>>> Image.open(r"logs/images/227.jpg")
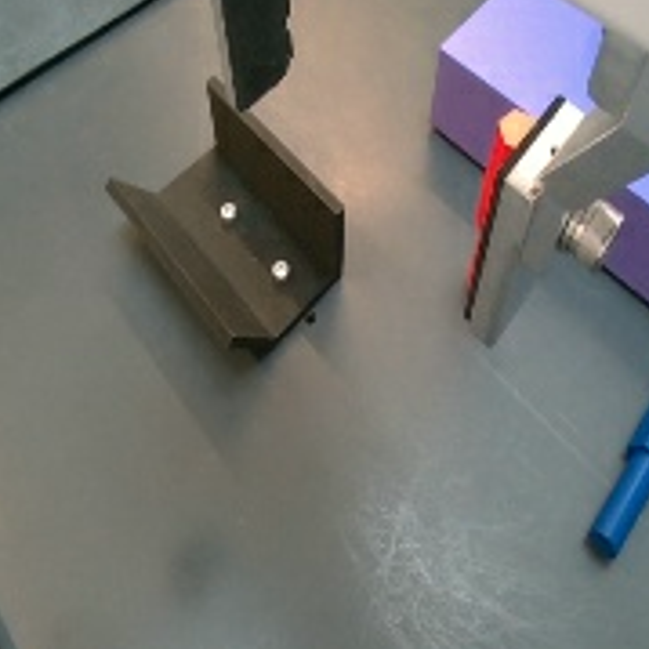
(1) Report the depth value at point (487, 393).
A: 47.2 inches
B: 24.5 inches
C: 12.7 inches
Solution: C
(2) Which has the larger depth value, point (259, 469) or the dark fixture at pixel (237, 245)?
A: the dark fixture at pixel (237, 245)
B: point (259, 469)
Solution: A
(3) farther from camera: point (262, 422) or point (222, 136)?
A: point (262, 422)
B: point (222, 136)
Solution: B
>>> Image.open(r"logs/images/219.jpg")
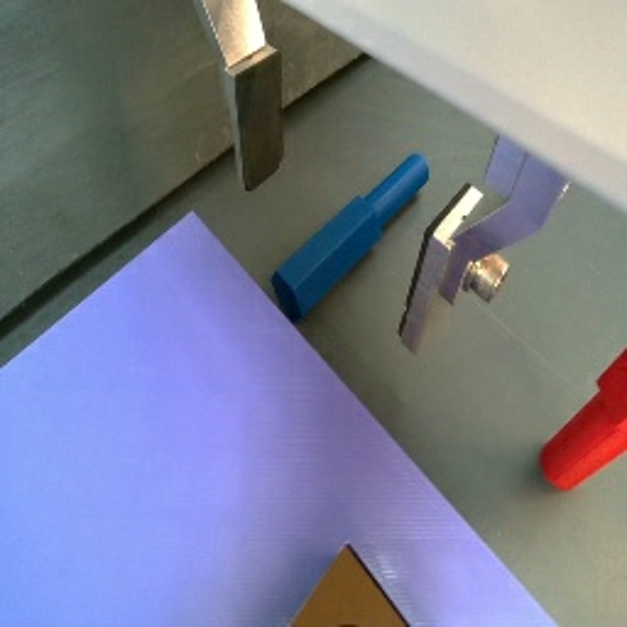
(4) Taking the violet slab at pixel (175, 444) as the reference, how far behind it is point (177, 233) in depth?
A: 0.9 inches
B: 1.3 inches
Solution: B
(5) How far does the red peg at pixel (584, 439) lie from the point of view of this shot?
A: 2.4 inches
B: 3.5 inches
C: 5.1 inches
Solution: C
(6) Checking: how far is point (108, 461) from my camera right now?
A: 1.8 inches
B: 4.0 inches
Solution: B
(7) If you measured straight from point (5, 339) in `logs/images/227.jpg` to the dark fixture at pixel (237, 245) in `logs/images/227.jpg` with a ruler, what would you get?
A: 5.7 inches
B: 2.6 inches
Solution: A
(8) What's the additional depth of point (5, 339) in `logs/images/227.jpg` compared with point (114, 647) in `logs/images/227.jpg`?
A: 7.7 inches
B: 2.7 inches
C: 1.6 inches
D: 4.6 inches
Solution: B
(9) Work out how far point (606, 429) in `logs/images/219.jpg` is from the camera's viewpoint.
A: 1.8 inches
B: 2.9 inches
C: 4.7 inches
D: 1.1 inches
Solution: C
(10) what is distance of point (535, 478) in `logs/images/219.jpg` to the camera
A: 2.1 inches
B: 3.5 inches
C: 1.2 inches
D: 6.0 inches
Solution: D
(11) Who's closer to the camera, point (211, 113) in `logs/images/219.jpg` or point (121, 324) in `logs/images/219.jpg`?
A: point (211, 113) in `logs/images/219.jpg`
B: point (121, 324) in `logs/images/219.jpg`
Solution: B
